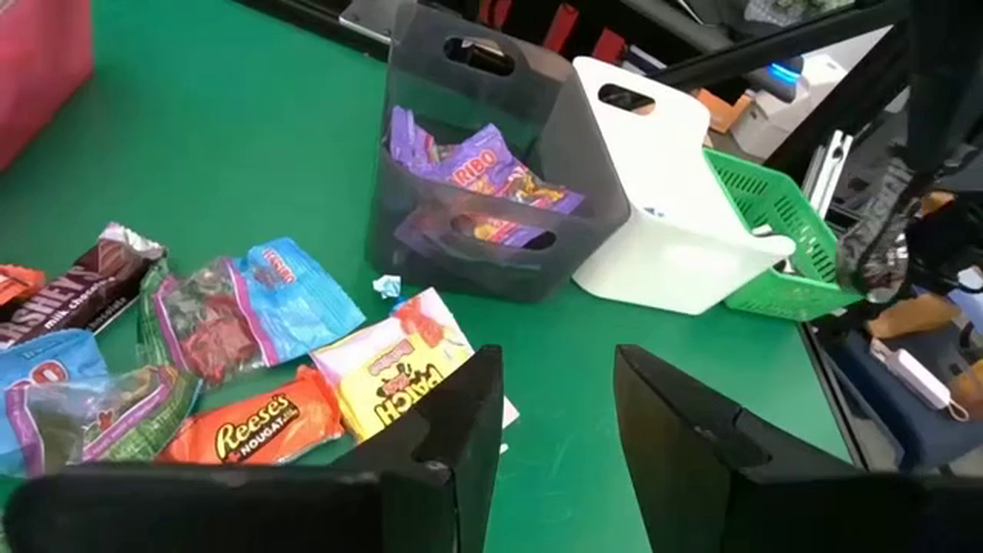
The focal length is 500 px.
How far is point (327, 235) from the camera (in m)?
0.292
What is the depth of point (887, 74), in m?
0.406
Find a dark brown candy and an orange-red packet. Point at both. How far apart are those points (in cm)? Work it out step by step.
Dark brown candy: at (83, 298), depth ≈ 20.3 cm
Orange-red packet: at (261, 430), depth ≈ 19.4 cm
Gap in the image plane ≈ 9.4 cm
Depth gap = 20.3 − 19.4 = 0.9 cm
Straight-line distance = √(gap in the image plane² + depth gap²) = √(9.4² + 0.9²) = 9.4 cm
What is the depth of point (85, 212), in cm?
24.4
